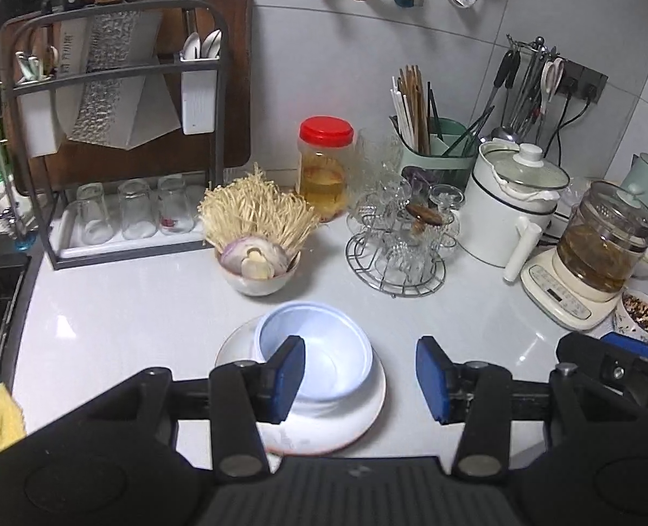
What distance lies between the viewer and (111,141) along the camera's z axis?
469 mm

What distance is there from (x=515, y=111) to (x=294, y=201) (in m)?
0.49

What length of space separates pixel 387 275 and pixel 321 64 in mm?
370

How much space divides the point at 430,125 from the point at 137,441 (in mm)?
743

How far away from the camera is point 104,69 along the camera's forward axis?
400 millimetres

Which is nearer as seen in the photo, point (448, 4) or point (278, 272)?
point (278, 272)

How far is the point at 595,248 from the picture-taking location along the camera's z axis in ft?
1.86

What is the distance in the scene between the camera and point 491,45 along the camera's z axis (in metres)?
0.68

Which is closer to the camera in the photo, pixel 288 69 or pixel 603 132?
pixel 288 69

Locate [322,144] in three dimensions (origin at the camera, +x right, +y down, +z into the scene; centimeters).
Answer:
(-0.4, -19.1, 64.1)

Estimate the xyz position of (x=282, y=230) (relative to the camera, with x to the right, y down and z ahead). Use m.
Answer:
(-0.056, -0.044, 0.547)

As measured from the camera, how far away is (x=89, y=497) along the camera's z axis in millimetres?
49

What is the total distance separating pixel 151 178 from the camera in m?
0.60

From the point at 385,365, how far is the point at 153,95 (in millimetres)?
457

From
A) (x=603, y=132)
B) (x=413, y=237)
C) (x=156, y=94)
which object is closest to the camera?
(x=156, y=94)

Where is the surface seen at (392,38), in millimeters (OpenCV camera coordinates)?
(114, -395, 630)

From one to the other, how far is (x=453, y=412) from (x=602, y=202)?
619mm

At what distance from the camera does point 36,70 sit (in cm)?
35.6

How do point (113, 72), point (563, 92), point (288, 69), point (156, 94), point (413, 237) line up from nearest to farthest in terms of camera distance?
point (113, 72) < point (156, 94) < point (413, 237) < point (288, 69) < point (563, 92)

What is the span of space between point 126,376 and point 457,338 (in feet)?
1.47

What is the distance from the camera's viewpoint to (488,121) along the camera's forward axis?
2.536 ft

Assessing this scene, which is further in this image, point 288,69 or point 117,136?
point 288,69

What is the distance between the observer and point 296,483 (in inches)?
2.25
